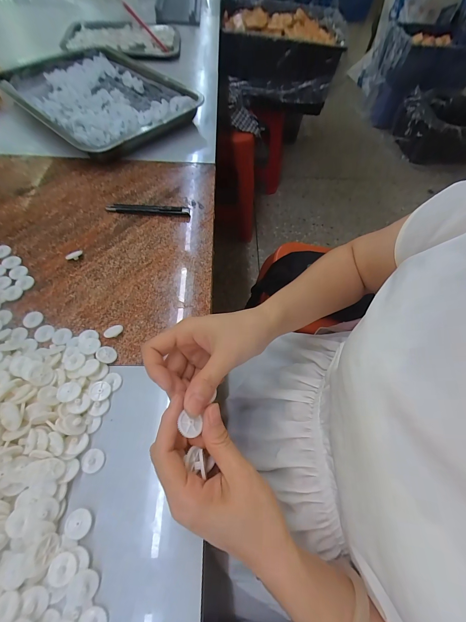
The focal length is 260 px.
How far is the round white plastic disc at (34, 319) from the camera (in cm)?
32.4
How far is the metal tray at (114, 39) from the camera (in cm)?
74.1
